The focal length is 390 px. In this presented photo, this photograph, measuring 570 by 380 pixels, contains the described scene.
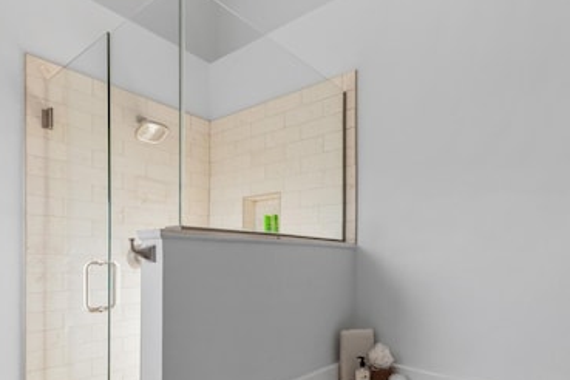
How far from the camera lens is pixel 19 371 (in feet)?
6.49

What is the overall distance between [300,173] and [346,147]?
1.00 ft

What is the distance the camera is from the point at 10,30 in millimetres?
2128

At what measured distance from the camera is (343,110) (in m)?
2.14

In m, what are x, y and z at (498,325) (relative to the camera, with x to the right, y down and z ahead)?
(0.88, 0.55, 1.48)

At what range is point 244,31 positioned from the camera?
2.12 meters

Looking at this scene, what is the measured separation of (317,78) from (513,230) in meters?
1.27

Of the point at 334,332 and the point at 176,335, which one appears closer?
the point at 176,335

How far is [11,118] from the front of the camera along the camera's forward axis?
2092mm

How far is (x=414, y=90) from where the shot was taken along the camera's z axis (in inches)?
73.3

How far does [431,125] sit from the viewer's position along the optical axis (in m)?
1.78

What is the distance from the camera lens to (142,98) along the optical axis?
1.68 meters

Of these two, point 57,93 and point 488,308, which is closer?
point 488,308

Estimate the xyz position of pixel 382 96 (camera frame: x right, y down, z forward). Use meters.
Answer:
(0.51, -0.47, 1.99)

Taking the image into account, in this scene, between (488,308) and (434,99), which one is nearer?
(488,308)

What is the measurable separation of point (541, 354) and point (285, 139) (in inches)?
58.7

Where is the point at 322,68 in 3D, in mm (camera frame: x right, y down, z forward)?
(231, -686, 2306)

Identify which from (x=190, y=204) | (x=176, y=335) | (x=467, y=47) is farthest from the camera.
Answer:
(x=467, y=47)

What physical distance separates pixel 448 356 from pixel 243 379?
2.97 feet

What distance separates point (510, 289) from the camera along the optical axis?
1.46 metres

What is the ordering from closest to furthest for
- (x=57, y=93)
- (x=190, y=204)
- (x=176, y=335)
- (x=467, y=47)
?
(x=176, y=335)
(x=190, y=204)
(x=467, y=47)
(x=57, y=93)

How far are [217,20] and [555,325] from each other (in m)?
1.86

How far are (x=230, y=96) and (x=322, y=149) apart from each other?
1.72 feet
